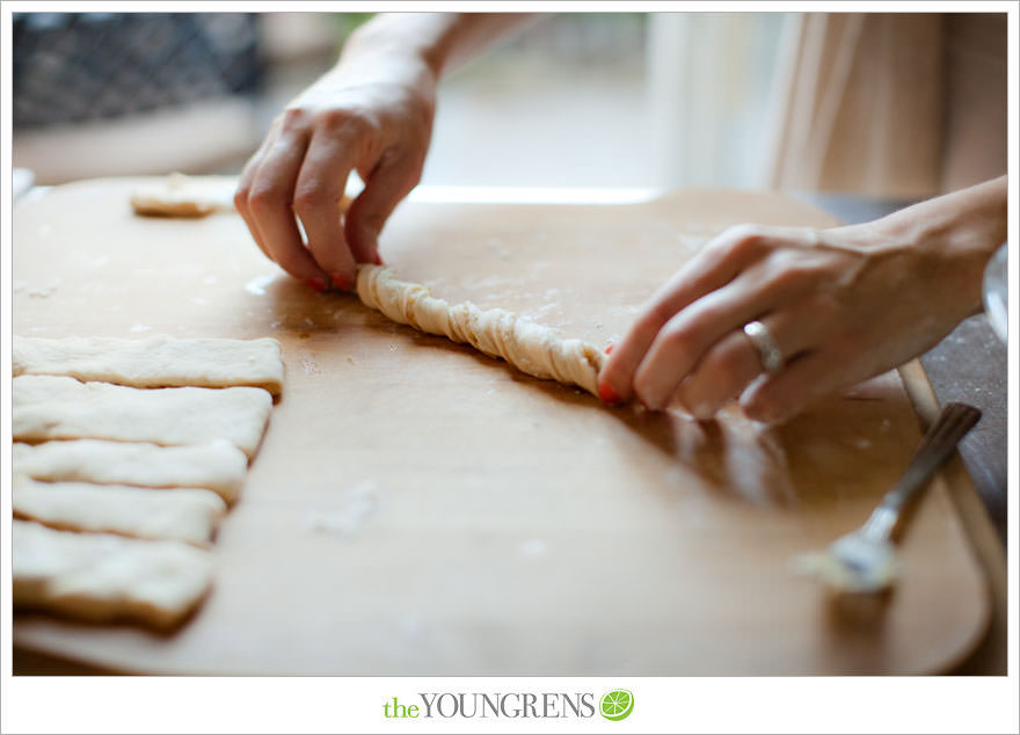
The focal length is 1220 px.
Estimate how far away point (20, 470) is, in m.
0.495
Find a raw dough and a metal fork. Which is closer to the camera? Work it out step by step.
Raw dough: at (153, 361), depth ≈ 57.2 cm
Metal fork: at (876, 533), depth ≈ 45.7 cm
Compare the depths: 45.7 < 57.2
Closer: metal fork
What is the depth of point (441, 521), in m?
0.479
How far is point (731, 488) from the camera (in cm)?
49.2
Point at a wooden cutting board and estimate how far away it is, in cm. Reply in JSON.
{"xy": [500, 465], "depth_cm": 50.8}
